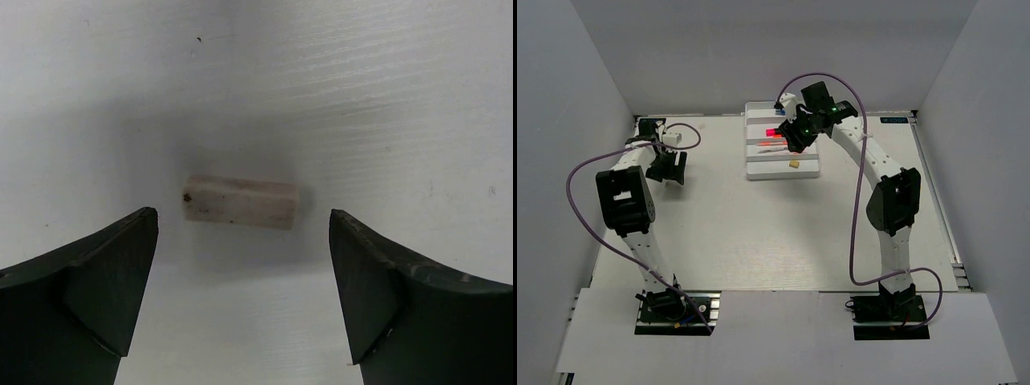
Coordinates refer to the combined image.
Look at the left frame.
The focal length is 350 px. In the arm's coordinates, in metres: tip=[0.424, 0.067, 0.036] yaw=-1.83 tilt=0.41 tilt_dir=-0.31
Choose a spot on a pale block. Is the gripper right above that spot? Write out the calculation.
Pale block: pixel (240, 201)
Going straight down, the gripper lands at: (242, 202)
Offset right in the picture ≈ 0.000 m
Offset up in the picture ≈ 0.001 m
Picture right, in the arm's axes = (cos(yaw), sin(yaw)) = (cos(-1.83), sin(-1.83)) = (-0.256, -0.967)
Picture up, in the arm's axes = (-sin(yaw), cos(yaw)) = (0.967, -0.256)
Move = offset right × picture right + offset up × picture up = 0.000 × (-0.256, -0.967) + 0.001 × (0.967, -0.256) = (0.001, 0.000) m
New position = tip + move = (0.424, 0.067) + (0.001, 0.000) = (0.425, 0.067) m
Length of the move = √(0.001² + 0.000²) = 0.001 m
Lined up (within 0.02 m)? 0.001 < 0.02, so yes
